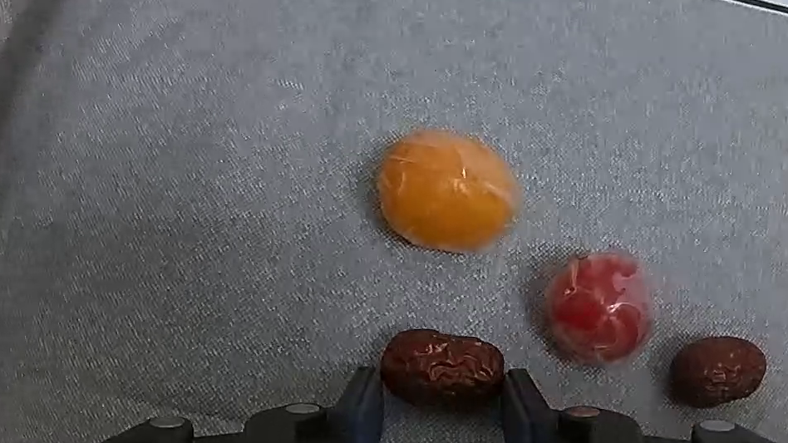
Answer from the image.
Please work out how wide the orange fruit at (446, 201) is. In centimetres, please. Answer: Side to side, the width of the orange fruit at (446, 201) is about 4 cm.
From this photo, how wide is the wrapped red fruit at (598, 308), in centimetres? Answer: The wrapped red fruit at (598, 308) has a width of 3 cm.
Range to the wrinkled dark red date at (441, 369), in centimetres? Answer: The distance between the lens and the wrinkled dark red date at (441, 369) is 15 cm.
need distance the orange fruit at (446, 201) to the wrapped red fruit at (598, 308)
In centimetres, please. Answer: Taking depth into account, the orange fruit at (446, 201) and the wrapped red fruit at (598, 308) are 5 cm apart.
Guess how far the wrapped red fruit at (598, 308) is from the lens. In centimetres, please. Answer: Measured from the camera, the wrapped red fruit at (598, 308) is 17 cm away.
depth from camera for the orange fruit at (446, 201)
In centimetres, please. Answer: In this image, the depth of the orange fruit at (446, 201) is roughly 17 cm.
